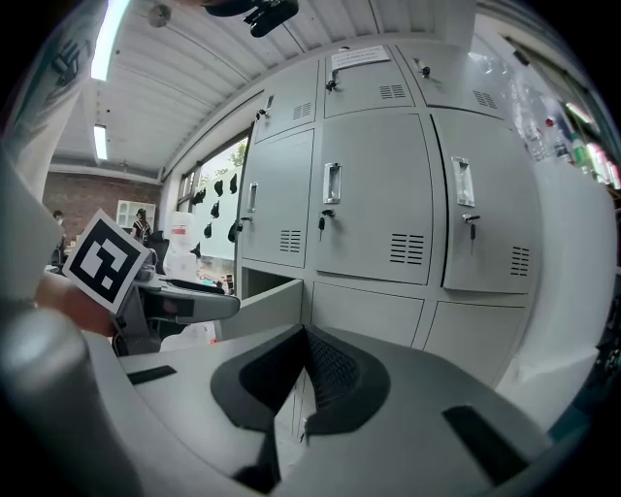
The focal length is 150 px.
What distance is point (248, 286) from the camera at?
Around 52.5 cm.
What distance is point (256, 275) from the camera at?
Around 55.1 cm.
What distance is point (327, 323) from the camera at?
Around 34.9 cm.
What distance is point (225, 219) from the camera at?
Around 170.7 cm.
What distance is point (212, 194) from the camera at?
Around 191.4 cm.
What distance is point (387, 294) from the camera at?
Around 28.5 cm.
